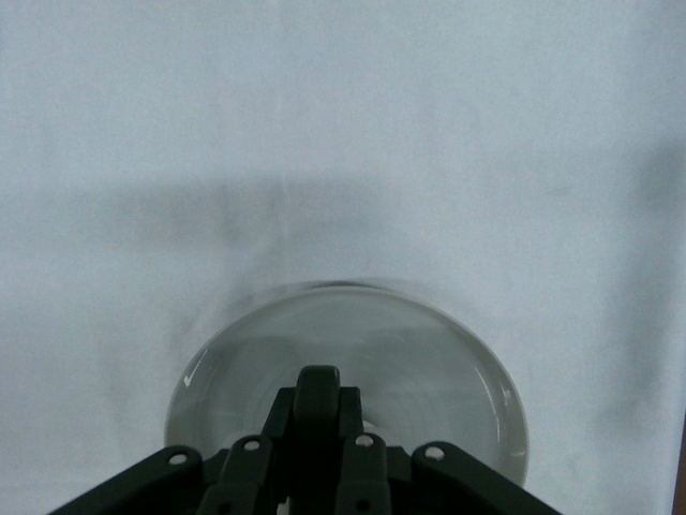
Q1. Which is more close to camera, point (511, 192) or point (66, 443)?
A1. point (511, 192)

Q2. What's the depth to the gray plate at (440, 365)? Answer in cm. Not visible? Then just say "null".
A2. 21.1 cm

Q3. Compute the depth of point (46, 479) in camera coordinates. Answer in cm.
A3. 23.7 cm

